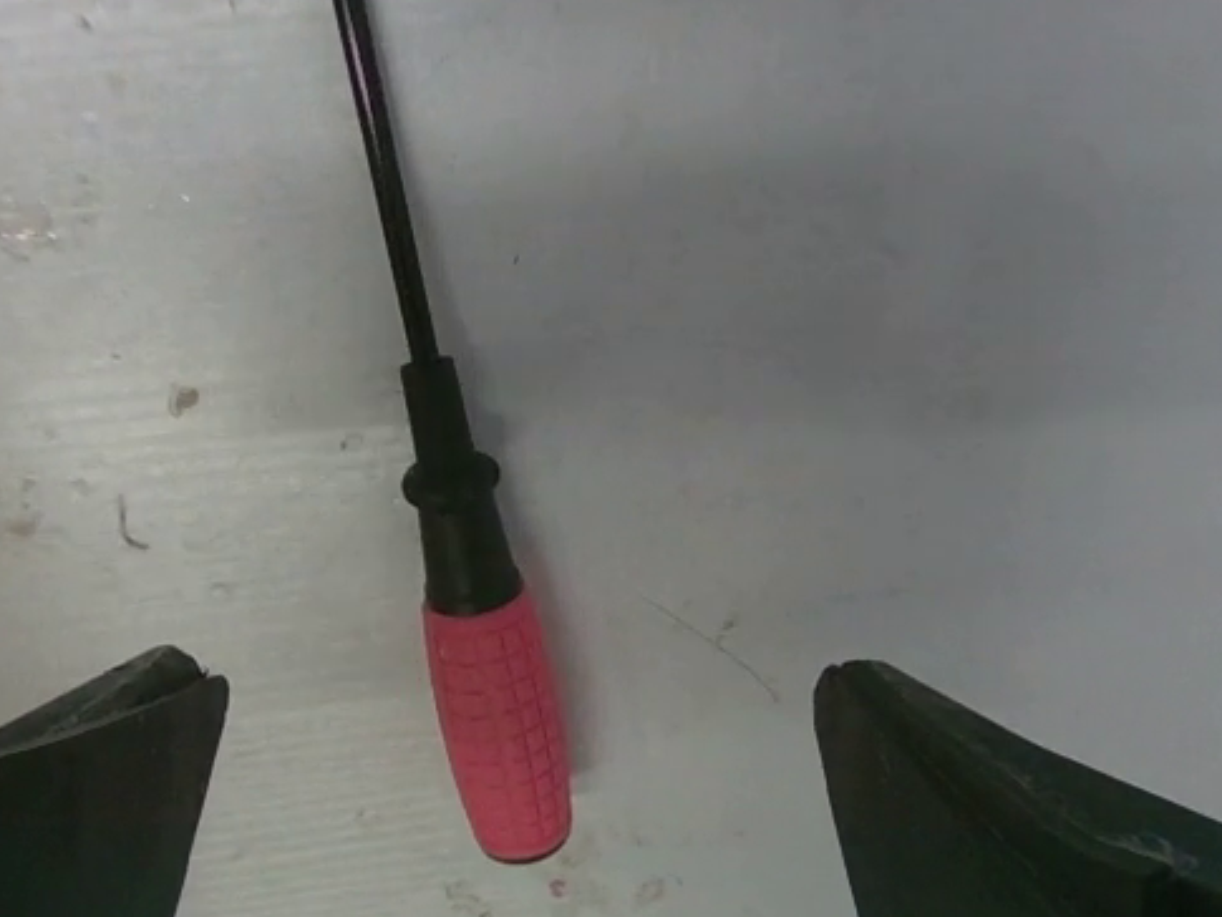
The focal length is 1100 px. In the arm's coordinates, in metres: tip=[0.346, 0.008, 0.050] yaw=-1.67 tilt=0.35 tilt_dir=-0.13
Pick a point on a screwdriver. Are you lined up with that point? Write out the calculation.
Screwdriver: pixel (492, 676)
Where the gripper would land: (511, 513)
Error right in the image: about -0.003 m
Error up in the image: about -0.025 m
Image right, in the arm's axes = (cos(yaw), sin(yaw)) = (cos(-1.67), sin(-1.67)) = (-0.099, -0.995)
Image up, in the arm's axes = (-sin(yaw), cos(yaw)) = (0.995, -0.099)
Move = error right * image right + error up * image up = -0.003 * (-0.099, -0.995) + (-0.025) * (0.995, -0.099) = (-0.025, 0.005) m
New position = tip + move = (0.346, 0.008) + (-0.025, 0.005) = (0.321, 0.013) m
Length of the move = sqrt((-0.025)^2 + 0.005^2) = 0.025 m
Lined up (within 0.02 m)? 0.025 >= 0.02, so no
